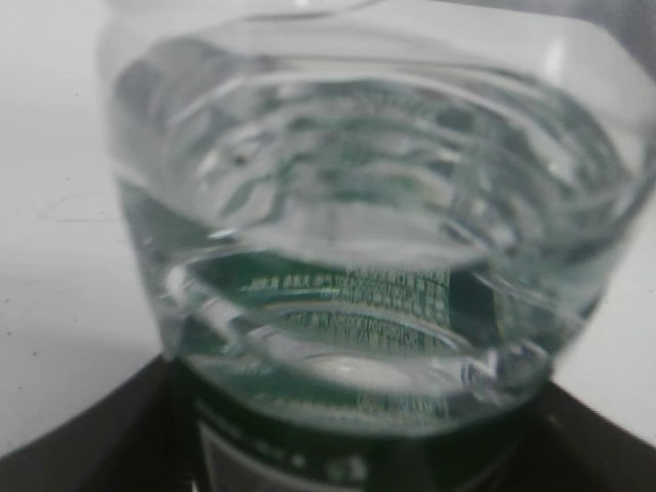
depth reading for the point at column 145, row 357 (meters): 0.164
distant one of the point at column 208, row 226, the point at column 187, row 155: point at column 187, row 155
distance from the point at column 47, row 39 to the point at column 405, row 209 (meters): 0.266
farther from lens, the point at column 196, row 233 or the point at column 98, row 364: point at column 196, row 233
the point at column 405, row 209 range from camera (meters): 0.240
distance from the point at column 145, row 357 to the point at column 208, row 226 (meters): 0.067
